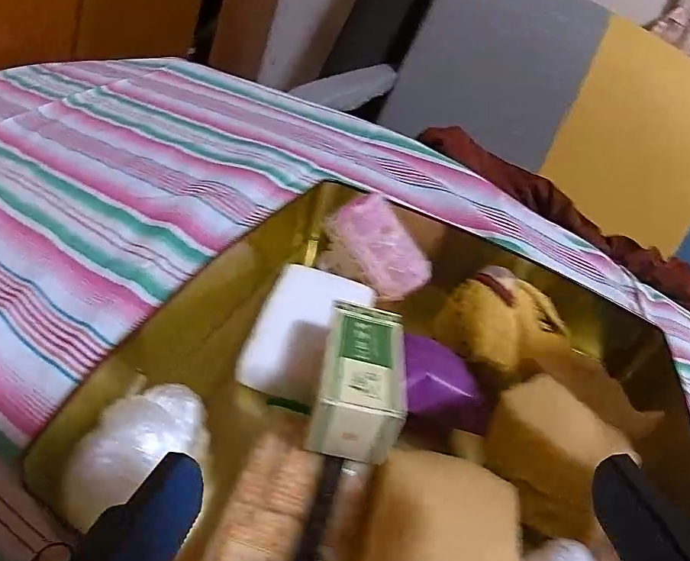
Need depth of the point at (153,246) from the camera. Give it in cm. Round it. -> 30
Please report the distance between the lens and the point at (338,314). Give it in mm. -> 210
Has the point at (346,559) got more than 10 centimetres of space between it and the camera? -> yep
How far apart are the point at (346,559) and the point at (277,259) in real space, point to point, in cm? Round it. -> 20
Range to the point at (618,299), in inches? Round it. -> 16
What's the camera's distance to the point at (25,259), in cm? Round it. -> 26
